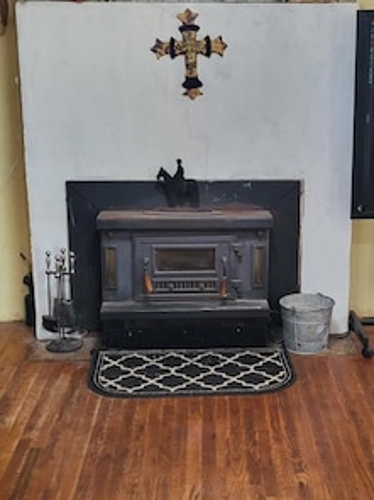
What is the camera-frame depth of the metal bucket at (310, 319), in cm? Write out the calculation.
Edges: (306, 292), (306, 354)
Physical size across the view ≈ 28.7 cm
Apparent size = 354 - 292 = 62 px
Focal length ≈ 800 px
Depth = focal length × physical size / apparent size = 800 × 28.7 / 62 = 370.3 cm
